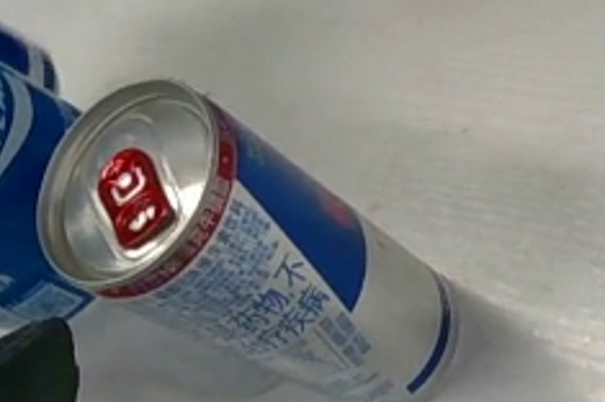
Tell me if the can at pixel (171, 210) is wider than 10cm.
no

